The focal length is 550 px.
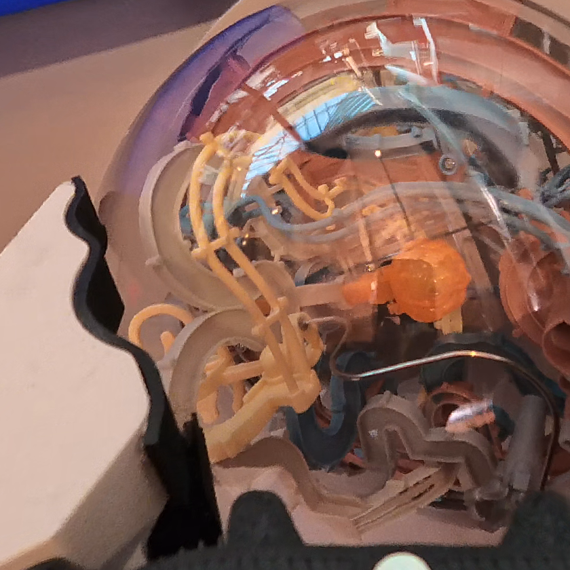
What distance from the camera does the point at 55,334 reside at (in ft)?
0.302

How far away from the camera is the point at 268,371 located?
0.135m

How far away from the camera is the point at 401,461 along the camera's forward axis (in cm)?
13.4

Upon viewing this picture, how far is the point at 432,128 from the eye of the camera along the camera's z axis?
0.124m

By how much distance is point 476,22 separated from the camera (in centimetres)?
12.2
